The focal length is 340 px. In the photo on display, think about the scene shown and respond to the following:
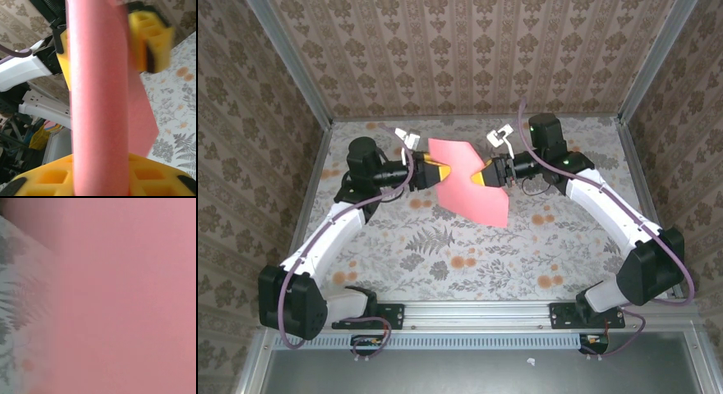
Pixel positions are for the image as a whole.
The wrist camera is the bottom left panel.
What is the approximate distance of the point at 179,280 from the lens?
0.264 feet

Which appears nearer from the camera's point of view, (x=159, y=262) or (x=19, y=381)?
(x=159, y=262)

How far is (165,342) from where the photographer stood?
7.9cm

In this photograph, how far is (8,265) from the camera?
0.669 metres

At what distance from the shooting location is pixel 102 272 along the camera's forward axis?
2.60 inches

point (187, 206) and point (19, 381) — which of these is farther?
point (19, 381)

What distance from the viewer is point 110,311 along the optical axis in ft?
0.222

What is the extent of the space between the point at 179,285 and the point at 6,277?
0.586 m

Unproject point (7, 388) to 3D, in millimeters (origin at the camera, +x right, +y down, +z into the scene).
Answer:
(-117, 121, 472)

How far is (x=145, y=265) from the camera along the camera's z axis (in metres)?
0.073

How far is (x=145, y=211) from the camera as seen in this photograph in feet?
0.232

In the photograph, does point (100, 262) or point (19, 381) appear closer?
point (100, 262)

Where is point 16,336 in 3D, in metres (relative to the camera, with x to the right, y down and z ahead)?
(-0.121, 0.062, 0.546)

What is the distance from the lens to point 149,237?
73 mm

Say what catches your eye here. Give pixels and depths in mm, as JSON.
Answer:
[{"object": "paper", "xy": [144, 296], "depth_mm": 73}]

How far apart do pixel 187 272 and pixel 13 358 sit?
0.462 m
